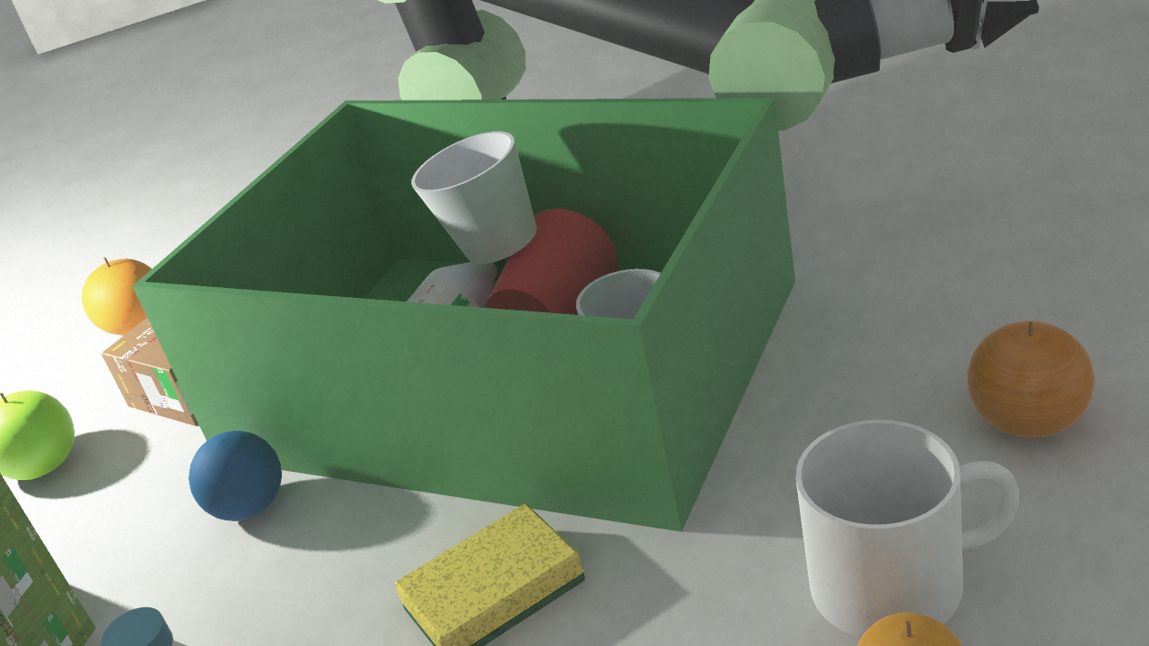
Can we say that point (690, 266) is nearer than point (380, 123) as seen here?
Yes

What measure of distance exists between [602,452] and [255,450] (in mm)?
267

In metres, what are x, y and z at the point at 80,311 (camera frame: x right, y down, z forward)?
(-0.502, -0.011, 1.235)

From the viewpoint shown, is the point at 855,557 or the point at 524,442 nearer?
the point at 855,557

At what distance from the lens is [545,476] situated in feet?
2.733

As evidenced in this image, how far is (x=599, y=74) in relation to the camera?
57.91 inches

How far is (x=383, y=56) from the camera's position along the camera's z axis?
1670mm

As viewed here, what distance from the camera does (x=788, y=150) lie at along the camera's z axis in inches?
47.96

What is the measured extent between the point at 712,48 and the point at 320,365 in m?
0.405

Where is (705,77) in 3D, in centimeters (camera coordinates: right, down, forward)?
(15.1, -28.3, 140.2)

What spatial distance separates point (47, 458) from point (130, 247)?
15.97 inches

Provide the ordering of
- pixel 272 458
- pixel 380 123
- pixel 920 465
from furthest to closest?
pixel 380 123
pixel 272 458
pixel 920 465

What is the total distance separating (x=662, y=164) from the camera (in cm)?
100.1

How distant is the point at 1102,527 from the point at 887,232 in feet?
1.243

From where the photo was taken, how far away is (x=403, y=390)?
83.7 centimetres

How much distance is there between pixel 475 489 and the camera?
0.872m

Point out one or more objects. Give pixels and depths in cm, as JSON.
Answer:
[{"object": "mug", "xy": [889, 492], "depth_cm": 75.4}, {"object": "sponge", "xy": [490, 580], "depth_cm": 77.3}]

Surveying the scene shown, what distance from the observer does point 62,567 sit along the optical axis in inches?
35.77
